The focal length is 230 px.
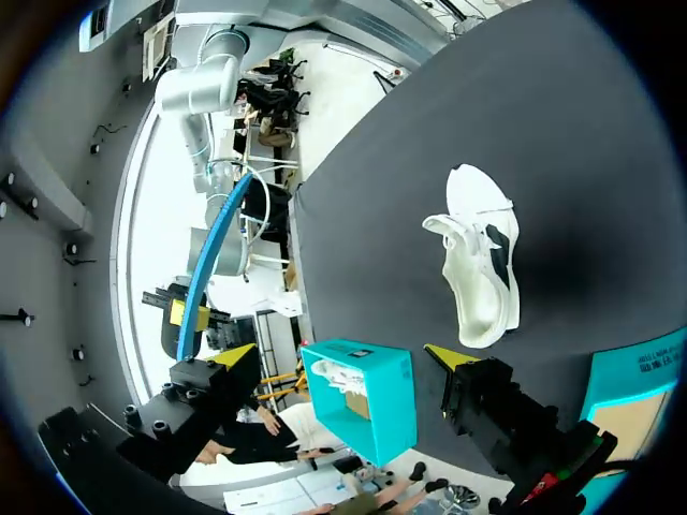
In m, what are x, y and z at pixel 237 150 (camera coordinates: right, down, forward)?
(-1.484, -1.606, 2.722)

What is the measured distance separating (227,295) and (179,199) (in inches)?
62.69

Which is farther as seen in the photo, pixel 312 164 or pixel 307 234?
pixel 312 164

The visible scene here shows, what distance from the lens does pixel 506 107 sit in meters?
0.244

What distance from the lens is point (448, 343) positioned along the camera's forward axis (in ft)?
1.322

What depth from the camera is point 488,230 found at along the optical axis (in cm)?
27.1

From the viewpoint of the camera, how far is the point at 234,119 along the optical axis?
2.878m

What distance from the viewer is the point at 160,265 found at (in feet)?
7.685

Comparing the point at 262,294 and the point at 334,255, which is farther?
the point at 262,294

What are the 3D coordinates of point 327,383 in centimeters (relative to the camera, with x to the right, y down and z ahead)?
(-4.9, 43.6, 73.7)

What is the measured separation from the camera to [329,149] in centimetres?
222.6

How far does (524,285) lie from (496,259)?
9.2 centimetres

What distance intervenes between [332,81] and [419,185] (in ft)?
8.706

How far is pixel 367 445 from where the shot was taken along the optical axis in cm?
48.4

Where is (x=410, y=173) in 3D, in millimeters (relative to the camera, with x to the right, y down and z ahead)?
(154, -199, 460)

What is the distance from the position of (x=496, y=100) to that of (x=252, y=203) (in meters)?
2.139

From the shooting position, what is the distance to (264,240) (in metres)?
3.101

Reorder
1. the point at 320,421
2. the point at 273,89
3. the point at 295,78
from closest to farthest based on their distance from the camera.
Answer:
the point at 320,421, the point at 273,89, the point at 295,78

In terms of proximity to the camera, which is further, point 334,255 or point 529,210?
point 334,255

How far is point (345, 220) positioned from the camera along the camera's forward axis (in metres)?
0.697

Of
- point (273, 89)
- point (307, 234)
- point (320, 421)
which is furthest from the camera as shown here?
point (273, 89)

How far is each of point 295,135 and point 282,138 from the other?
22.0 cm

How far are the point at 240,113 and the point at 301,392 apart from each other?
15.100 feet
